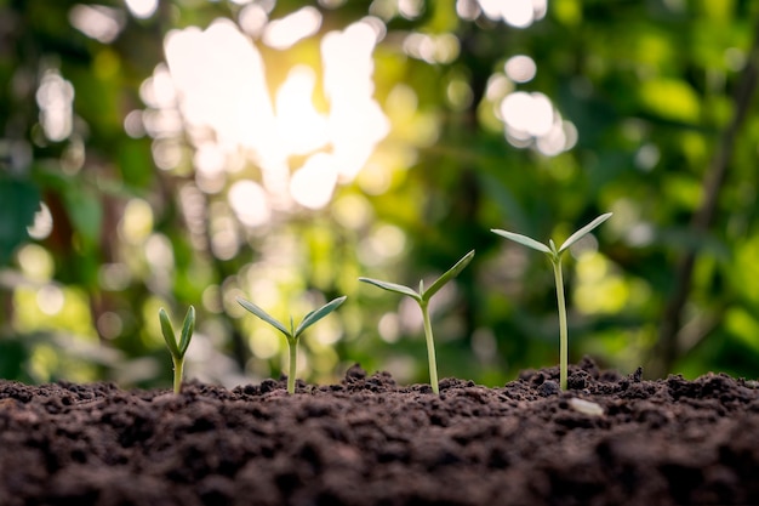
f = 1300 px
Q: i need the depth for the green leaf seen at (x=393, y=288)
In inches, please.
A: 19.5 in or so.
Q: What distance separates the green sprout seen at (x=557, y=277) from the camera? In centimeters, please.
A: It's roughly 50.9 cm from the lens.
